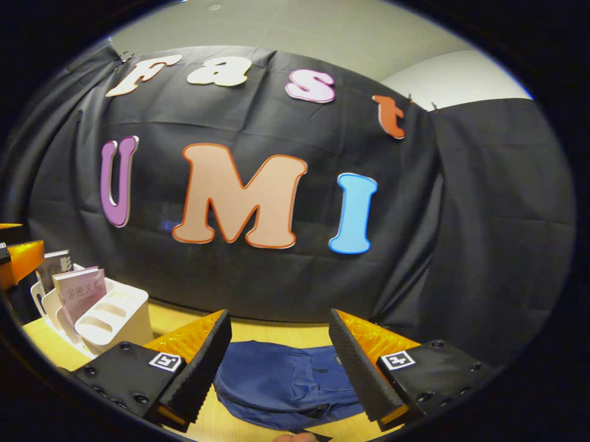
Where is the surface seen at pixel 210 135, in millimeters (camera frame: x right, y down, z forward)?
(-237, -280, 479)

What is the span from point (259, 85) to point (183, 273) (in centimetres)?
74.0

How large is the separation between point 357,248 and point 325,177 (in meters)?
0.296

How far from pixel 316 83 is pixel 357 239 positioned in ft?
2.264

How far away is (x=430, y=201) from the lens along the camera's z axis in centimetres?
70.6

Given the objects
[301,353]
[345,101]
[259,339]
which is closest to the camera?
[301,353]

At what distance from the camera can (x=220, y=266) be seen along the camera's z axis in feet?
1.756

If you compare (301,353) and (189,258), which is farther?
(189,258)

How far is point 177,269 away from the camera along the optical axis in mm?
505

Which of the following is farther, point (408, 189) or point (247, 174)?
point (408, 189)

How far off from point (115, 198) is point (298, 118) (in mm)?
652

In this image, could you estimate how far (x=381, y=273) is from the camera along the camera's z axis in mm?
682

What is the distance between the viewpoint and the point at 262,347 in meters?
0.348

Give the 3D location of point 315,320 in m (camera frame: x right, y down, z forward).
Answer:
(0.081, 0.417, 0.643)

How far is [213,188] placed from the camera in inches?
18.98

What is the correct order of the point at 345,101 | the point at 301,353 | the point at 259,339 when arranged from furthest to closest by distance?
the point at 345,101, the point at 259,339, the point at 301,353

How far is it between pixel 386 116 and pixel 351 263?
0.708 metres

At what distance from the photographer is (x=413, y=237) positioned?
27.78 inches

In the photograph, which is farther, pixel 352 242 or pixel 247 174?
pixel 352 242

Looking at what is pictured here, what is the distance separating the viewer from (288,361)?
32.3cm

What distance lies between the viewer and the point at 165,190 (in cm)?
45.8

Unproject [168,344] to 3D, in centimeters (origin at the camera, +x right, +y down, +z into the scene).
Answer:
(-6.7, 7.6, 7.0)

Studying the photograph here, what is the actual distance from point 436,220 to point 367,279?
0.410 meters
